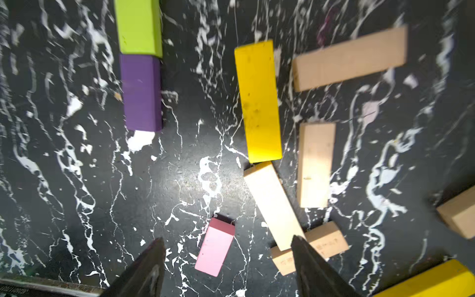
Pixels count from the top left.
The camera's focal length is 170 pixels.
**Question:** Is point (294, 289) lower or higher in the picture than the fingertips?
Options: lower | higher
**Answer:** lower

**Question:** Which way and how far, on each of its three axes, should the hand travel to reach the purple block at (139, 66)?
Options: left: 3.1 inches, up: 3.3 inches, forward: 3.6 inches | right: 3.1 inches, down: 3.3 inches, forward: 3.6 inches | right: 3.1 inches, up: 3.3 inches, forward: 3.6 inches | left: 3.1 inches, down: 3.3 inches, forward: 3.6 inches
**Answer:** left: 3.1 inches, up: 3.3 inches, forward: 3.6 inches

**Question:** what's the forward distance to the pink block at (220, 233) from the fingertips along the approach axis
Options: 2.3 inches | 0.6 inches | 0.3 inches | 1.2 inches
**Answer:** 2.3 inches

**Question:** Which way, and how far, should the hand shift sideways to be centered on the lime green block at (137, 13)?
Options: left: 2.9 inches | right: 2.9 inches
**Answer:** left: 2.9 inches

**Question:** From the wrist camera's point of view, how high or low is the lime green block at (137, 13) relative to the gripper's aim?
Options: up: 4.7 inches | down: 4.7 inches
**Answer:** up: 4.7 inches

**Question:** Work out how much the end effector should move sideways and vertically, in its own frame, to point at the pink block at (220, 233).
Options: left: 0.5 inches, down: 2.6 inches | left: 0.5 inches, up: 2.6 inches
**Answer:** left: 0.5 inches, down: 2.6 inches

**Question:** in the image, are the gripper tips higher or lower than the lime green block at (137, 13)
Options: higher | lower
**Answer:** lower

